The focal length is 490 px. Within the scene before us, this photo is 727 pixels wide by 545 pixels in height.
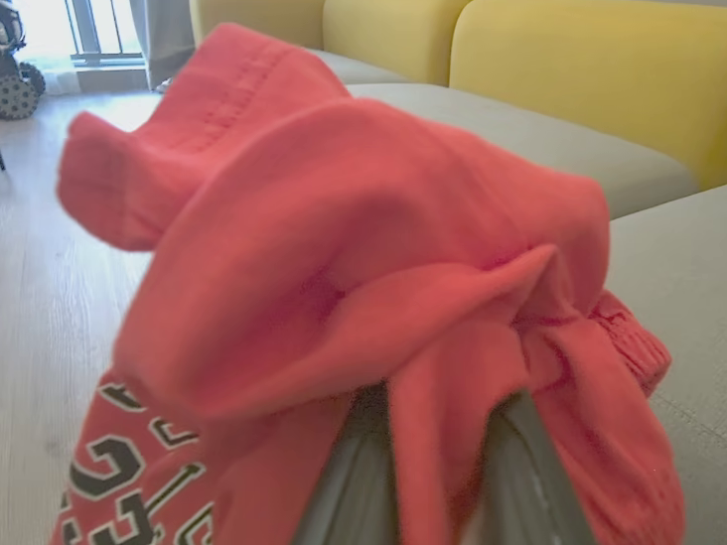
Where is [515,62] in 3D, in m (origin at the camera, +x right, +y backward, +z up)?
(0.475, -1.457, 0.670)

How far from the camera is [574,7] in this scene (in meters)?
1.25

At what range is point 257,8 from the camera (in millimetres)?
2520

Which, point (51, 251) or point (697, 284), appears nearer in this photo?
point (697, 284)

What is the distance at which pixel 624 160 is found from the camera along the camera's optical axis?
94.1 centimetres

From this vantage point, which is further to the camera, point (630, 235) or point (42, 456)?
point (42, 456)

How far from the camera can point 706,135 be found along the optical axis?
3.185 feet

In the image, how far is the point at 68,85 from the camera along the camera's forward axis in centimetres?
302.2

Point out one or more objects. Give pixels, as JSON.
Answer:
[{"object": "clothing", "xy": [360, 284]}]

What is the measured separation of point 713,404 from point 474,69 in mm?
1528

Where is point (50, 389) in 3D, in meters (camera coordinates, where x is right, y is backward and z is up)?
(-0.531, -0.933, -0.201)

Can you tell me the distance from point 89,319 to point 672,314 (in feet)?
3.61

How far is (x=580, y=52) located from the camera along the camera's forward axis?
48.31 inches

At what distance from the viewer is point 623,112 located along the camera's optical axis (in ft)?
3.74

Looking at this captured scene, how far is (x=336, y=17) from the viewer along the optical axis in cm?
246.8

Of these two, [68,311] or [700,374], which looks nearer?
[700,374]

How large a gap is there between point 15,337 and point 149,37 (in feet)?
7.74

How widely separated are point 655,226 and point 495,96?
3.641 ft
